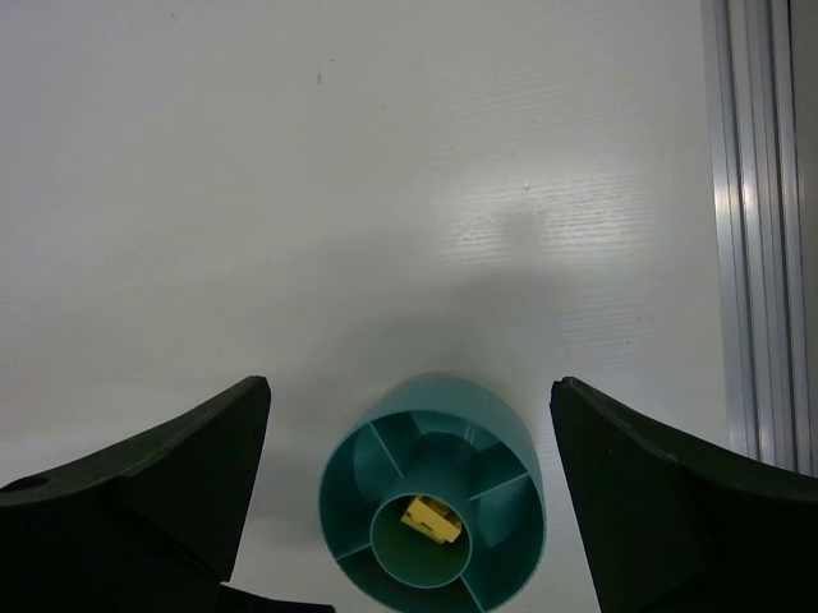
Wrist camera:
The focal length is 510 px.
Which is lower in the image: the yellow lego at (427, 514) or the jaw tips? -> The yellow lego at (427, 514)
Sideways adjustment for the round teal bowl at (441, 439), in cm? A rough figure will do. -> Right 2cm
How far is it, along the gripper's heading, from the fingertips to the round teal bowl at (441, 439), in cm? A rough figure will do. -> 9cm
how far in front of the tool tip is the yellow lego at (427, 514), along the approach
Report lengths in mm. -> 21mm
